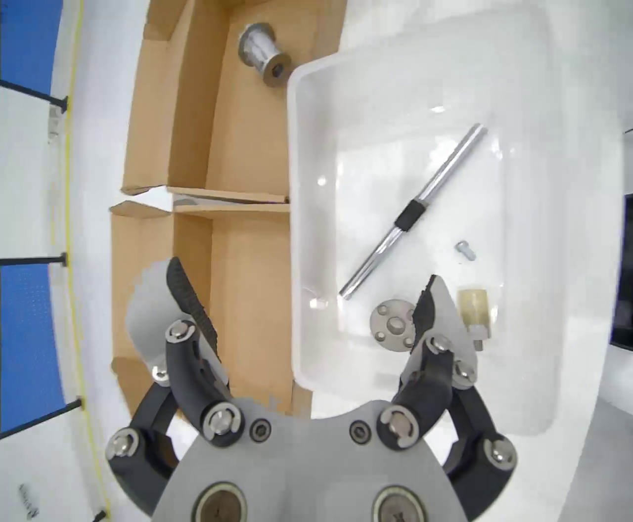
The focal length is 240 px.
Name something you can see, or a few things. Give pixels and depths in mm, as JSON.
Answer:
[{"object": "little cylinder", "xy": [472, 303], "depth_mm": 228}, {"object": "rod", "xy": [414, 212], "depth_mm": 242}, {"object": "round grey metal flange", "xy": [392, 325], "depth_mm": 248}, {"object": "tray", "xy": [297, 198], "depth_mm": 243}]

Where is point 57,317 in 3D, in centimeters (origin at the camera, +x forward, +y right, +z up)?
(217.0, -247.7, -49.5)

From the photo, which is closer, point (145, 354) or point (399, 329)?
point (145, 354)

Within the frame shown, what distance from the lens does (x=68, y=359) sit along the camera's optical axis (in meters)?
2.268

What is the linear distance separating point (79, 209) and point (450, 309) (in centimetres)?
279.7

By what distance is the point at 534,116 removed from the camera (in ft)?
0.673

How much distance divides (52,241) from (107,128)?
50.42 inches

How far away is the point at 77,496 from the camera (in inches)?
83.38

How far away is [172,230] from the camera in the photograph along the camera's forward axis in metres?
0.345

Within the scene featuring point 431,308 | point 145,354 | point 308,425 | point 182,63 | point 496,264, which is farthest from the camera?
point 182,63

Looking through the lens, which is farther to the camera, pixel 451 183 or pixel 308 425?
pixel 451 183

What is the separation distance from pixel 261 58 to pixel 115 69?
2229 millimetres

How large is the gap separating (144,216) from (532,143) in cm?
55.9

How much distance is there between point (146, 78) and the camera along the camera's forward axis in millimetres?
447

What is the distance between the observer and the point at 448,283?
0.807ft

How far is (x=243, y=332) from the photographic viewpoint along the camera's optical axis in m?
0.365

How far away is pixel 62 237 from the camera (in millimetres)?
2139

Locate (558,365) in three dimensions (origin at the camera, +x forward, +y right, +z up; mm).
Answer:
(204, 236, -93)
